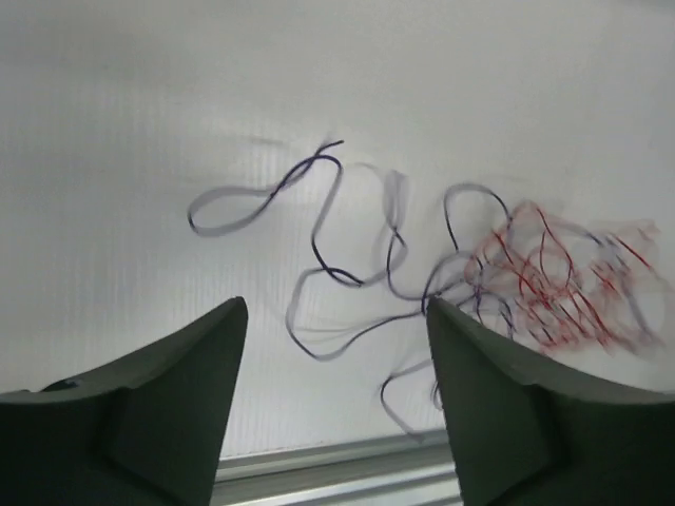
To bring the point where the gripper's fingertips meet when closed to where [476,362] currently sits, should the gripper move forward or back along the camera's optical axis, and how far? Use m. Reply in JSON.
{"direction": "back", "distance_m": 0.050}

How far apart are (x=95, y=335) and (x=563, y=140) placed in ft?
1.152

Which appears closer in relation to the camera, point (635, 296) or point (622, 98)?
point (622, 98)

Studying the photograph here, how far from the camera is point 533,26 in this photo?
28.4 cm

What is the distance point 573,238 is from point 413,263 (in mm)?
161

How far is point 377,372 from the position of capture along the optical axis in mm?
308

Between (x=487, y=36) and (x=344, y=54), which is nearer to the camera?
(x=344, y=54)

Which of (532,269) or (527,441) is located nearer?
(527,441)

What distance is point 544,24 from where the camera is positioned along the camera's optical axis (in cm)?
28.7

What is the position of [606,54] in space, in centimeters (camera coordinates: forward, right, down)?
(31.6, 20.6, -15.9)

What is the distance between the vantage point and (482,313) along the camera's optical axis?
0.335 meters

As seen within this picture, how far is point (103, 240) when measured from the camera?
21.5cm

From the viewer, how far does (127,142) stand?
8.18 inches

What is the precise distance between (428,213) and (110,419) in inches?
9.92

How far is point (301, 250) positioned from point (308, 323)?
50mm

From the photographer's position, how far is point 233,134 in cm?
22.6

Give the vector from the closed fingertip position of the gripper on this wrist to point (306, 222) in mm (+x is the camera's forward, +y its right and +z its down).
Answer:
(106, -19, -40)

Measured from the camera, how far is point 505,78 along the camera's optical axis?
28.6 centimetres

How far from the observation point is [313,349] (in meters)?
0.282

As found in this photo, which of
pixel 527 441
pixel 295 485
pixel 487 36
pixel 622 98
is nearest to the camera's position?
pixel 527 441

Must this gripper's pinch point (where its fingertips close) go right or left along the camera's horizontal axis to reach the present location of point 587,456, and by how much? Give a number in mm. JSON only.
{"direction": "right", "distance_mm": 35}

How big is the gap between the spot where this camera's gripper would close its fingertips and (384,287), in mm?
145

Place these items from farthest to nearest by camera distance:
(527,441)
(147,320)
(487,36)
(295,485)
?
(295,485) > (487,36) > (147,320) > (527,441)

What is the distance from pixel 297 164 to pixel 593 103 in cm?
24.8

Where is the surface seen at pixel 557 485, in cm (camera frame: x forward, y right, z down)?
(6.6, 3.5, 3.6)

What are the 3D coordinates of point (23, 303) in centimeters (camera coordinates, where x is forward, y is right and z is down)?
(20.8, -16.1, 2.2)

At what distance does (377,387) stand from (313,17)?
0.249 meters
